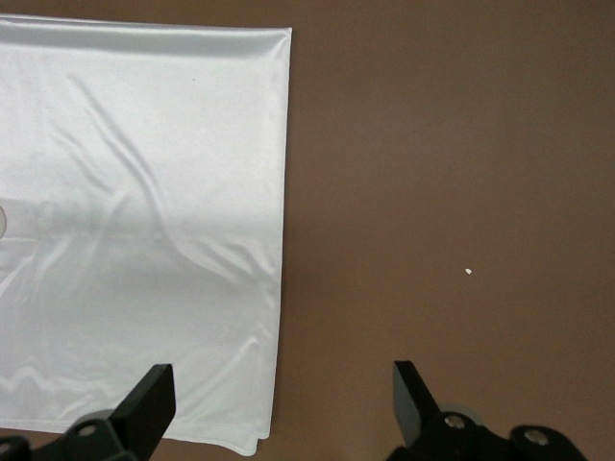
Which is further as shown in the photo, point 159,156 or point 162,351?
point 162,351

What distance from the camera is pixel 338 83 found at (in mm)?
561

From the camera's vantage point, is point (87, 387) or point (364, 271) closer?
point (364, 271)

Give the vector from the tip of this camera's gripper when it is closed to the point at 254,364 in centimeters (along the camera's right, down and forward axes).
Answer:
(-8.4, 16.7, 47.1)

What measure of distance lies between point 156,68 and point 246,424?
610 mm

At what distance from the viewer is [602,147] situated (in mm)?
556

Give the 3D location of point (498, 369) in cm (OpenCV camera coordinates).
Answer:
(31.6, 23.0, 61.8)

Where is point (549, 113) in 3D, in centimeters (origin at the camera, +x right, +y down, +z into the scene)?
(35.9, -17.7, 55.2)

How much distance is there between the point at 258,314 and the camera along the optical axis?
0.62 m

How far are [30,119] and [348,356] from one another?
25.39 inches

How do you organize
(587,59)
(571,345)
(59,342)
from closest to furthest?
(587,59)
(571,345)
(59,342)

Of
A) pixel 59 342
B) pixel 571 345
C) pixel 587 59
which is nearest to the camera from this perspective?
pixel 587 59

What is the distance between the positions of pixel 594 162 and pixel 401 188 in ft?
0.96

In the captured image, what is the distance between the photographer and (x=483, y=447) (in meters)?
0.10

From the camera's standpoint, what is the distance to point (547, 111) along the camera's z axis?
552mm

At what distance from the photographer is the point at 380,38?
1.798 ft

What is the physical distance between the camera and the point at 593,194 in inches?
22.32

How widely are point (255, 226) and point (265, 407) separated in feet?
1.04

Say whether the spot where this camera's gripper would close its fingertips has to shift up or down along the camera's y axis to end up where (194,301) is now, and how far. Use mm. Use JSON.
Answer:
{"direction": "down", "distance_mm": 56}

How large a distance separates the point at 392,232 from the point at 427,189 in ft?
0.28

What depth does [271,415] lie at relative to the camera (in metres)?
0.65

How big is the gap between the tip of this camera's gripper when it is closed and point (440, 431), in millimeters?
79

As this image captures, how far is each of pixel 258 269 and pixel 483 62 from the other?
46.6cm

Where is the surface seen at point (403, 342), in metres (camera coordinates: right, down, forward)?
(0.156, 0.184, 0.619)

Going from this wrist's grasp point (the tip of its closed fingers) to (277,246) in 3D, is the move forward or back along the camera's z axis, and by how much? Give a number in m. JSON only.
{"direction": "forward", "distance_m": 0.438}

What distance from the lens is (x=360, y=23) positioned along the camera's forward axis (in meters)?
0.55

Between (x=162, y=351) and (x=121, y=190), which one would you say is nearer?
(x=121, y=190)
